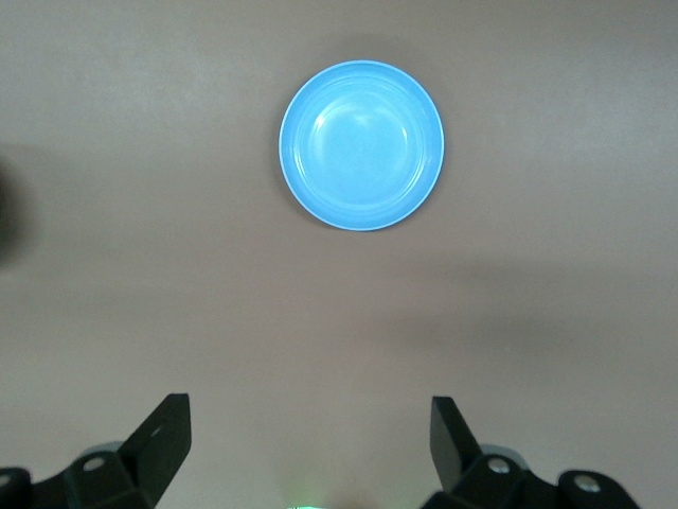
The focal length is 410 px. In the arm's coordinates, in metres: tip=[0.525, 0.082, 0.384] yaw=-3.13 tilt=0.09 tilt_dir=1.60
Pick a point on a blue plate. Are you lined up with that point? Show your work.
Blue plate: at (361, 132)
Spot straight below the gripper: (329, 240)
Error right in the picture ≈ 0.042 m
Error up in the picture ≈ 0.137 m
Picture right, in the arm's axes = (cos(yaw), sin(yaw)) = (cos(-3.13), sin(-3.13)) = (-1.000, -0.012)
Picture up, in the arm's axes = (-sin(yaw), cos(yaw)) = (0.012, -1.000)
Move = error right × picture right + error up × picture up = 0.042 × (-1.000, -0.012) + 0.137 × (0.012, -1.000) = (-0.040, -0.138) m
Goal = tip + move = (0.525, 0.082) + (-0.040, -0.138) = (0.485, -0.056) m
Length of the move = √((-0.040)² + (-0.138)²) = 0.144 m
Lined up (within 0.02 m)? 0.144 ≥ 0.02, so no
